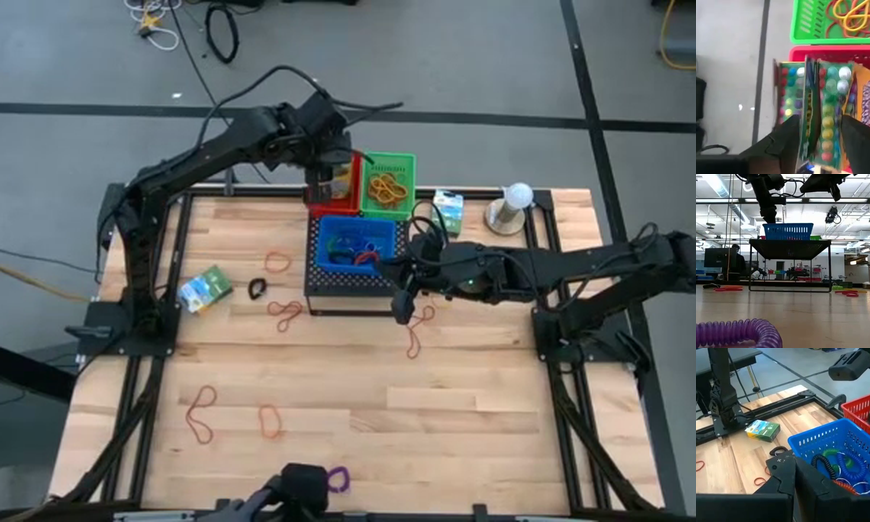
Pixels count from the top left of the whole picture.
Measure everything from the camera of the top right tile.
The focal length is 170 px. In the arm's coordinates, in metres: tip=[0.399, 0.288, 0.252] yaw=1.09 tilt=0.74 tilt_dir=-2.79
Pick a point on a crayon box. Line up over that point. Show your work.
Crayon box: at (825, 110)
Going straight down, the gripper lands at: (823, 123)
Offset right in the picture ≈ 0.001 m
Offset up in the picture ≈ 0.009 m
Picture right, in the arm's axes = (cos(yaw), sin(yaw)) = (cos(1.09), sin(1.09)) = (0.462, 0.887)
Picture up, in the arm's axes = (-sin(yaw), cos(yaw)) = (-0.887, 0.462)
Move = offset right * picture right + offset up * picture up = 0.001 * (0.462, 0.887) + 0.009 * (-0.887, 0.462) = (-0.008, 0.005) m
Goal = tip + move = (0.399, 0.288) + (-0.008, 0.005) = (0.391, 0.293) m
Length of the move = sqrt((-0.008)^2 + 0.005^2) = 0.009 m
Lined up before moving (within 0.02 m)? 0.009 < 0.02, so yes
